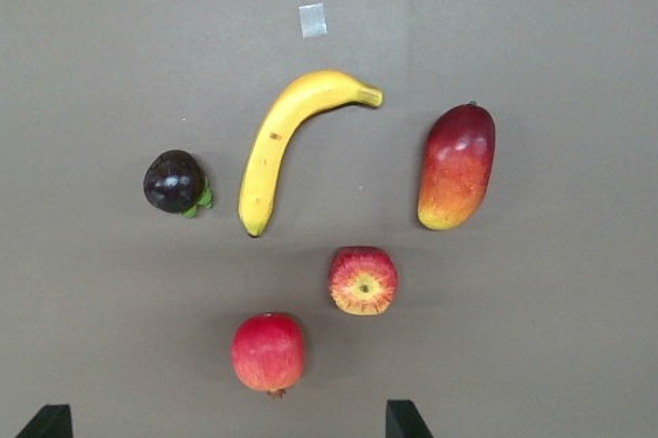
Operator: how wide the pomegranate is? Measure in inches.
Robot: around 2.9 in
